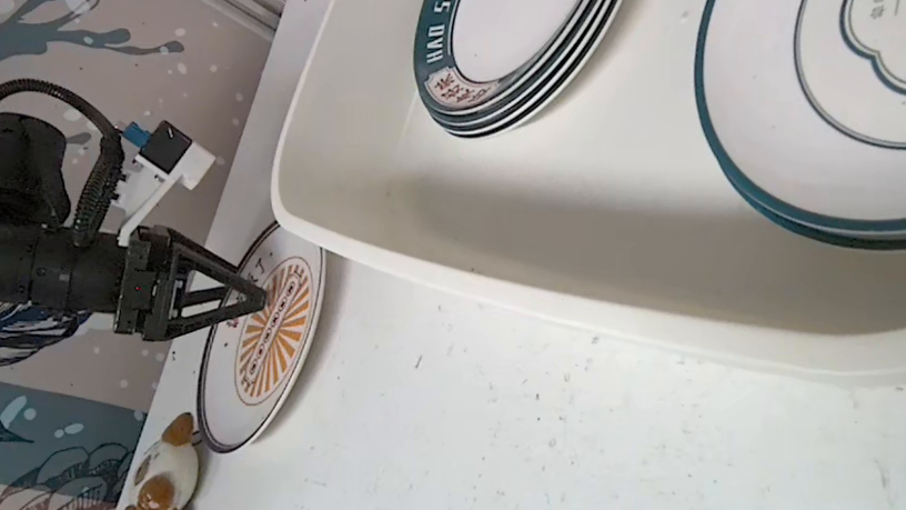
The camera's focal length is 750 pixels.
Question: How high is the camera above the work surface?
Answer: The camera is 253 millimeters above the work surface.

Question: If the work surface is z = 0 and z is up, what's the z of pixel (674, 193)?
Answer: Pixel (674, 193) is 0 millimeters above the work surface.

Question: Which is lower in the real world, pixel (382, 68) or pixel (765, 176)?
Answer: The one that's lower is pixel (765, 176).

